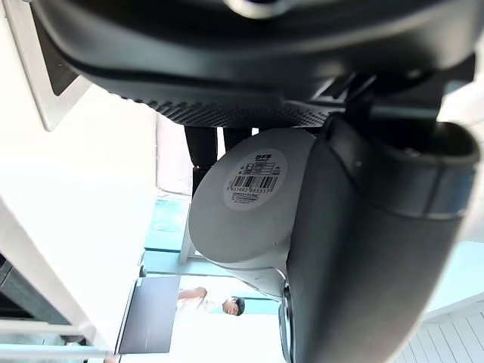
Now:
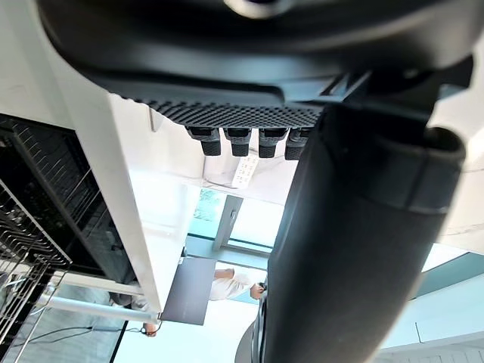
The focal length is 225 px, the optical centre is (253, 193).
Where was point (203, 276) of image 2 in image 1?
[167, 296]
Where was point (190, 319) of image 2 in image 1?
[155, 348]
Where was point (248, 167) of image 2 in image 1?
hidden
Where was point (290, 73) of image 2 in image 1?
moved
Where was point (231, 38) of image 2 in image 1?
on the gripper
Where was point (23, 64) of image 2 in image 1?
out of view
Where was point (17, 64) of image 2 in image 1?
out of view
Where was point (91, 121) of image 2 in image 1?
out of view
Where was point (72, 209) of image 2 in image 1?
out of view
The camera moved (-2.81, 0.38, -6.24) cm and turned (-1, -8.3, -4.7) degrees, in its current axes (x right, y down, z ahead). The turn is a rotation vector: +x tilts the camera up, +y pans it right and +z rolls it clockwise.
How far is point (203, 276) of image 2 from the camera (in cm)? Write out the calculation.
Same point in image 1: (167, 296)
Lens distortion: small
Corrected for the turn = (167, 296) rotated by (1, 8.3, 4.7) degrees = (196, 281)
Shift in x = 196 - 203 = -7 px, too small to triangulate
Estimated depth ≈ 125.5 cm
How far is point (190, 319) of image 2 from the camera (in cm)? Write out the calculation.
Same point in image 1: (155, 348)
Lens distortion: small
Corrected for the turn = (155, 348) rotated by (1, 8.3, 4.7) degrees = (181, 328)
Shift in x = 181 - 190 = -9 px, too small to triangulate
Estimated depth ≈ 114.0 cm
